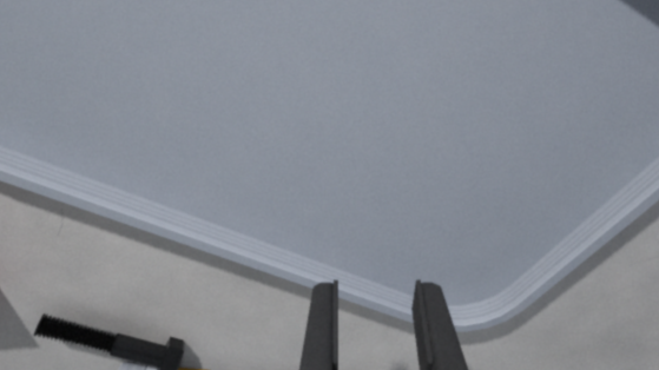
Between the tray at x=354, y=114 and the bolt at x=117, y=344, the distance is 146 millimeters.
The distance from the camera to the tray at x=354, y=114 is 160 millimeters.
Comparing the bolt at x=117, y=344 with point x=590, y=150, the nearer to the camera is point x=590, y=150.
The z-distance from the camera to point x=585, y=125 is 162 millimeters.
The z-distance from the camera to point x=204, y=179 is 177 millimeters.
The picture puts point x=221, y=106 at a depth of 159 millimeters.
